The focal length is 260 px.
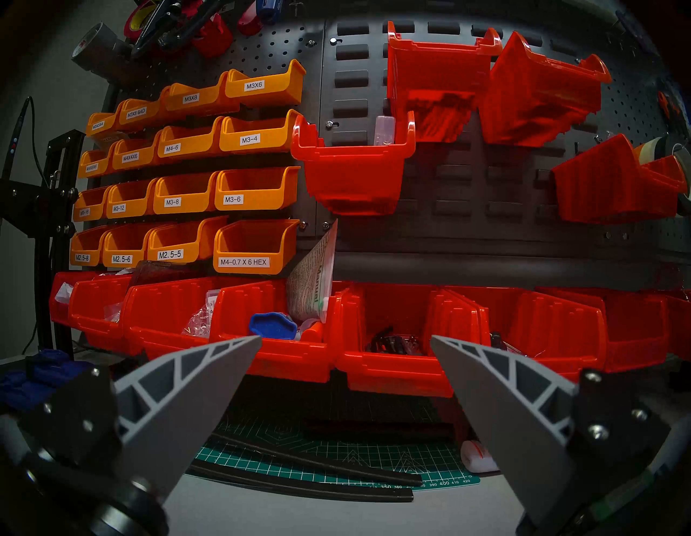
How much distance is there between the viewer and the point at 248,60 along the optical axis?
377 millimetres

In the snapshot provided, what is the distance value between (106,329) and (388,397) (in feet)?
1.110

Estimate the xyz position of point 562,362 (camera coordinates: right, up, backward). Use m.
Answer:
(0.157, -0.067, -0.165)

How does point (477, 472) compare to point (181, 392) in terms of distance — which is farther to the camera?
point (477, 472)

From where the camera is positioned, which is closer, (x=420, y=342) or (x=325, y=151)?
(x=325, y=151)

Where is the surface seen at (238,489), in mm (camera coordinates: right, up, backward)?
(-85, -176, -180)

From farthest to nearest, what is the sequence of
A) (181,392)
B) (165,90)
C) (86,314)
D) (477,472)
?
(165,90) > (86,314) > (477,472) > (181,392)

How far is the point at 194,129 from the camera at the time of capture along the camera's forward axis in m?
0.372

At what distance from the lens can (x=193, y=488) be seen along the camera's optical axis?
0.562 feet

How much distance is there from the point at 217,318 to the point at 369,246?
22.7 centimetres

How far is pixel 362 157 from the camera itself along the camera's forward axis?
208 millimetres

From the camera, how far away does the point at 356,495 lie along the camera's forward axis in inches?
7.06

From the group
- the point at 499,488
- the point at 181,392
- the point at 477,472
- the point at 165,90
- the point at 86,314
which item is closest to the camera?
the point at 181,392

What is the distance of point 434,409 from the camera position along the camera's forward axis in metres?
0.314

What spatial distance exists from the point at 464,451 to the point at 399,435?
64 millimetres

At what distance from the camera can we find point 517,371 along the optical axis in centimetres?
7.4

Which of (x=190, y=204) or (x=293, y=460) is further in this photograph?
(x=190, y=204)

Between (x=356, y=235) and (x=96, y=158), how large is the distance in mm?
482

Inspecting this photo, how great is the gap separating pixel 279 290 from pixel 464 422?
262mm

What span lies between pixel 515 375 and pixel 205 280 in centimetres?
33.6

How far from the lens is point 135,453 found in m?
0.048

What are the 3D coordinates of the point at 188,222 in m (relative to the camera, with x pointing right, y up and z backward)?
(-0.234, 0.071, -0.373)

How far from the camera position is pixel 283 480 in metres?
0.188
